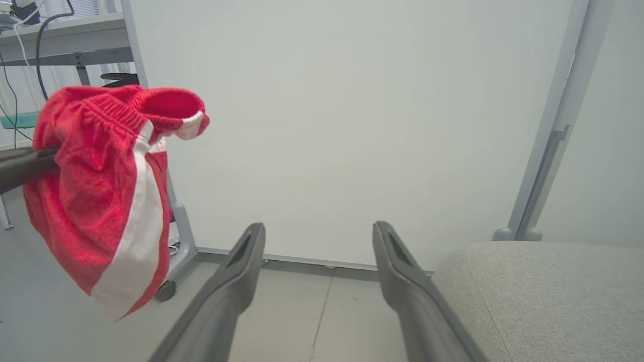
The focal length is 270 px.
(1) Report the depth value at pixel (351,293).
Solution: 78.2 cm
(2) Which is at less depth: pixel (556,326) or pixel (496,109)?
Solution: Pixel (556,326)
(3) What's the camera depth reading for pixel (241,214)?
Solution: 78.8 cm
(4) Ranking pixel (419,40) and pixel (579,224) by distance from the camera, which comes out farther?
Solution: Pixel (579,224)
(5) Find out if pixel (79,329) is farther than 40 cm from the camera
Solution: Yep
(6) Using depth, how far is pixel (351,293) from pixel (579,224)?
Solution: 61.0 cm
